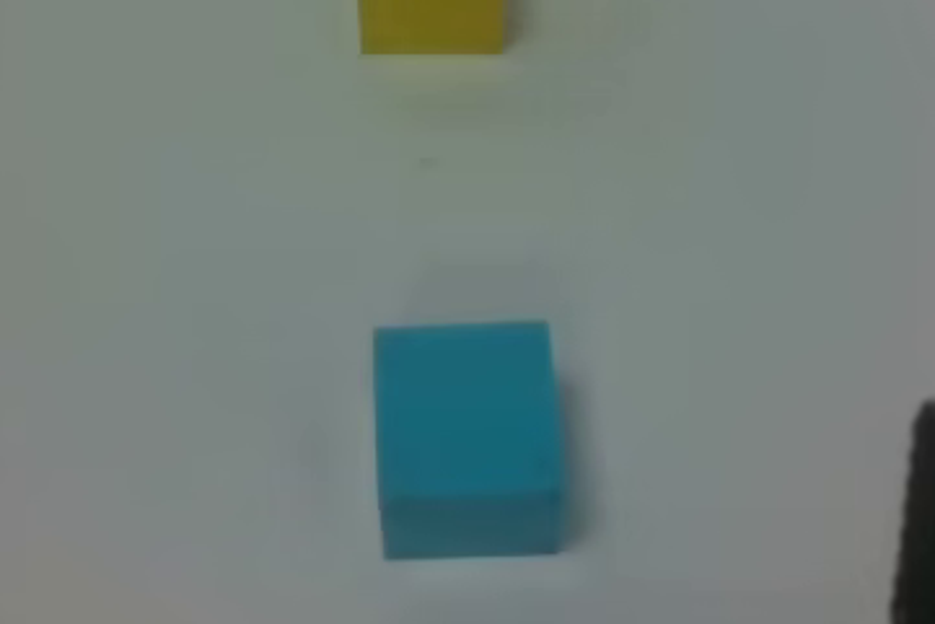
[request] Is the breadth of the sky-blue block @ 470,425 smaller than 20mm? Write 1 for yes and 0 for no.
[reply] 0
